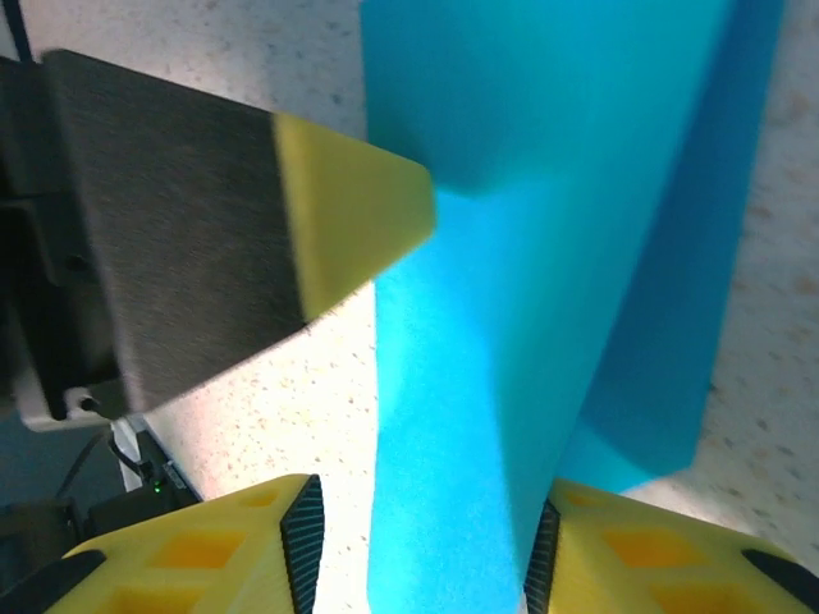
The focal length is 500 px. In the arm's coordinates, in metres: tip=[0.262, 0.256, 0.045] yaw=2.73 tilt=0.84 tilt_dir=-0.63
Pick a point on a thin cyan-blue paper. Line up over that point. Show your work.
Thin cyan-blue paper: pixel (547, 114)
Spot straight below the gripper: (538, 426)
Error right in the image ≈ -0.003 m
Error up in the image ≈ 0.069 m
Image right, in the arm's axes = (cos(yaw), sin(yaw)) = (cos(2.73), sin(2.73)) = (-0.916, 0.400)
Image up, in the arm's axes = (-sin(yaw), cos(yaw)) = (-0.400, -0.916)
Move = error right × image right + error up × image up = -0.003 × (-0.916, 0.400) + 0.069 × (-0.400, -0.916) = (-0.025, -0.064) m
New position = tip + move = (0.262, 0.256) + (-0.025, -0.064) = (0.237, 0.192) m
Length of the move = √((-0.025)² + (-0.064)²) = 0.069 m
Already lined up (within 0.02 m)? 0.069 ≥ 0.02, so no
